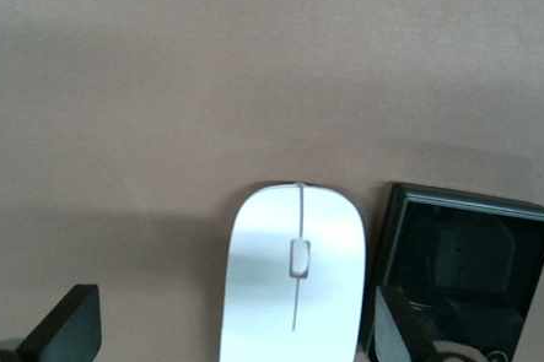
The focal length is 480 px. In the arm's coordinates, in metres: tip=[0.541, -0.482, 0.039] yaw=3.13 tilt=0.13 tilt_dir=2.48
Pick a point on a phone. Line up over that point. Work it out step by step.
Phone: pixel (466, 273)
Going straight down, the gripper lands at: (235, 282)
Offset right in the image ≈ 0.100 m
Offset up in the image ≈ -0.007 m
Image right, in the arm's axes = (cos(yaw), sin(yaw)) = (cos(3.13), sin(3.13)) = (-1.000, 0.012)
Image up, in the arm's axes = (-sin(yaw), cos(yaw)) = (-0.012, -1.000)
Move = offset right × image right + offset up × image up = 0.100 × (-1.000, 0.012) + (-0.007) × (-0.012, -1.000) = (-0.100, 0.008) m
Goal = tip + move = (0.541, -0.482) + (-0.100, 0.008) = (0.441, -0.474) m
Length of the move = √((-0.100)² + 0.008²) = 0.100 m
Lined up before the move (within 0.02 m)? 0.100 ≥ 0.02, so no
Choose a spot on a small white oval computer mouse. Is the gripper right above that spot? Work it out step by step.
Small white oval computer mouse: pixel (292, 314)
Going straight down, the gripper lands at: (235, 282)
Offset right in the image ≈ 0.022 m
Offset up in the image ≈ -0.014 m
Image right, in the arm's axes = (cos(yaw), sin(yaw)) = (cos(3.13), sin(3.13)) = (-1.000, 0.012)
Image up, in the arm's axes = (-sin(yaw), cos(yaw)) = (-0.012, -1.000)
Move = offset right × image right + offset up × image up = 0.022 × (-1.000, 0.012) + (-0.014) × (-0.012, -1.000) = (-0.022, 0.014) m
Goal = tip + move = (0.541, -0.482) + (-0.022, 0.014) = (0.519, -0.468) m
Length of the move = √((-0.022)² + 0.014²) = 0.026 m
Lined up (within 0.02 m)? 0.026 ≥ 0.02, so no
